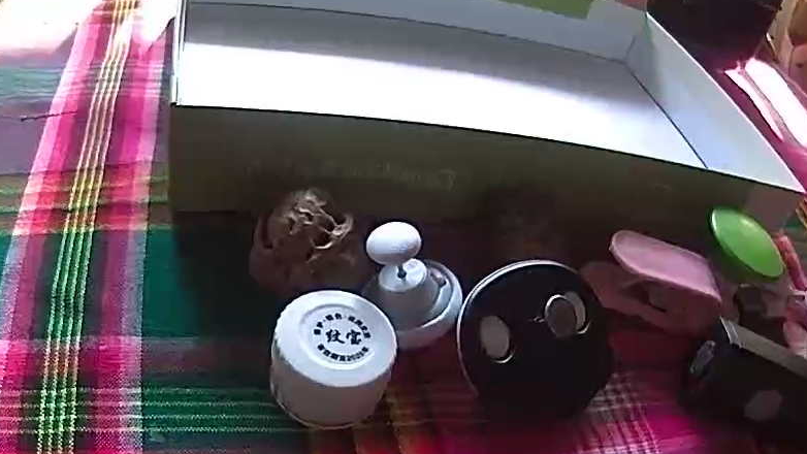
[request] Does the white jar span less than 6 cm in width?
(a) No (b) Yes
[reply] b
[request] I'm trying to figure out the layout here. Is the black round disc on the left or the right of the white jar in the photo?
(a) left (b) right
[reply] b
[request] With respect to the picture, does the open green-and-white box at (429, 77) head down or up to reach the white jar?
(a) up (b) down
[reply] b
